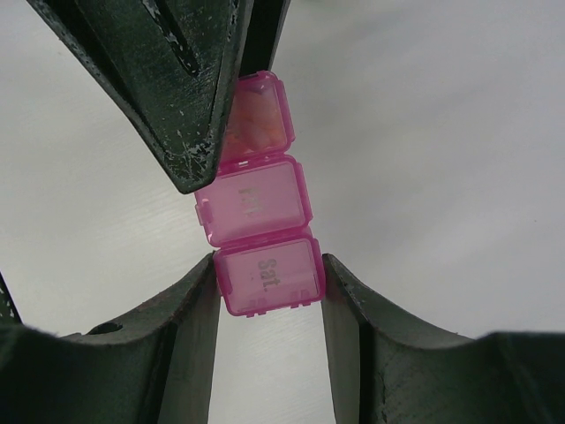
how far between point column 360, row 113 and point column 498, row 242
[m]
about 0.175 m
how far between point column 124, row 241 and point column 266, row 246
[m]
about 0.228 m
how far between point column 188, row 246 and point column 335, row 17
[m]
about 0.246 m
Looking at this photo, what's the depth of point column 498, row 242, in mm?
about 319 mm
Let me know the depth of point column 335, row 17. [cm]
about 30.9 cm
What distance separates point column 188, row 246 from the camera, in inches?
about 12.3 in
